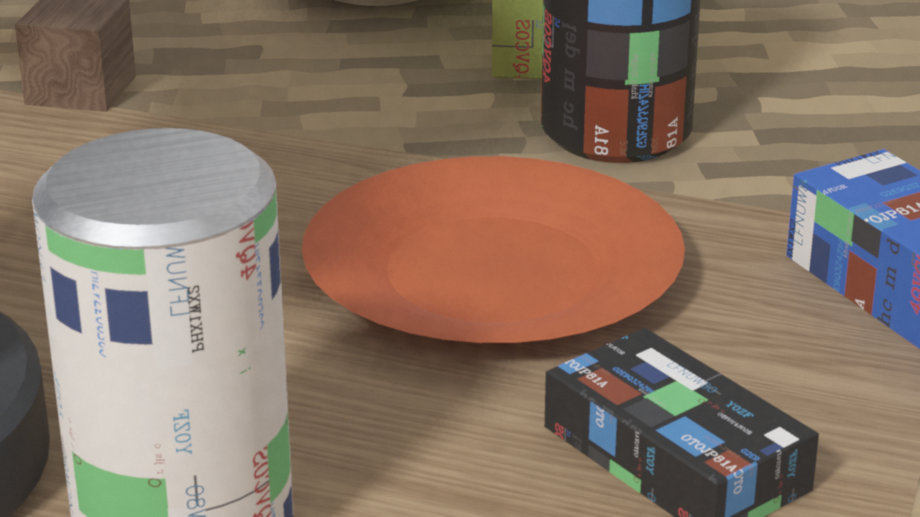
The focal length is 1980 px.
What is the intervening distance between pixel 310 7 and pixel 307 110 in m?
0.117

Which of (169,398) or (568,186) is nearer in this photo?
(169,398)

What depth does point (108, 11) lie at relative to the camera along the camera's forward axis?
85.8 centimetres

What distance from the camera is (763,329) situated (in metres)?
0.701

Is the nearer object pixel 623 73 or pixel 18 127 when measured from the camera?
pixel 623 73

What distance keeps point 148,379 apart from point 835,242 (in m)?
0.289

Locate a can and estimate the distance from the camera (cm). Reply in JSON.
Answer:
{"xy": [166, 326], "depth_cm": 52.5}

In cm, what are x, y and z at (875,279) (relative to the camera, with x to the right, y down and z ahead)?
(14.7, 0.8, 70.1)

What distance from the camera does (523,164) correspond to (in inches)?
30.78

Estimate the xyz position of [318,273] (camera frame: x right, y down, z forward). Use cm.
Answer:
(-5.0, 0.6, 70.6)

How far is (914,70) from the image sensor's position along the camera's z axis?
35.33 inches

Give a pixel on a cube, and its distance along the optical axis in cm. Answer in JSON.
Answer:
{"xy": [75, 53], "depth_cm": 84.7}

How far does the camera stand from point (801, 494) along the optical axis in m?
0.613

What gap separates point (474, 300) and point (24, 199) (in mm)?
199

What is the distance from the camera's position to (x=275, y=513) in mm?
578

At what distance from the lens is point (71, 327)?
21.02 inches

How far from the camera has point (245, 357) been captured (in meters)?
0.543

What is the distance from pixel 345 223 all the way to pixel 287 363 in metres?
0.081

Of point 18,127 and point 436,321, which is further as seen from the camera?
point 18,127
